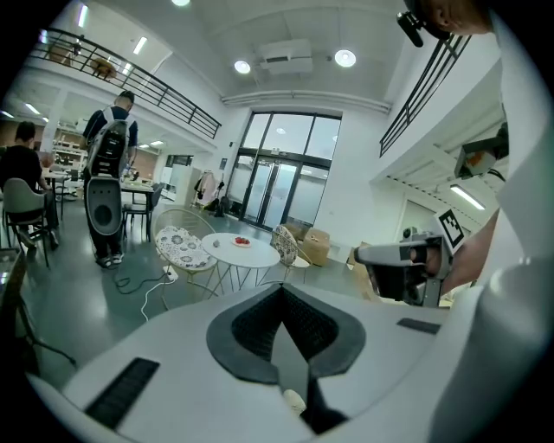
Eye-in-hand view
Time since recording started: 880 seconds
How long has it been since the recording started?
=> It has been 880 seconds since the recording started.
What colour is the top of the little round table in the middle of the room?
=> The round tabletop is white.
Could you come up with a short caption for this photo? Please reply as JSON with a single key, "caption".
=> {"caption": "A bright, high-ceilinged room with a small round table, patterned chairs and people nearby"}
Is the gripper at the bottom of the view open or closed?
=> Closed, tips together
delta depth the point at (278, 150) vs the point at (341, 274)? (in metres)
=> 1.56
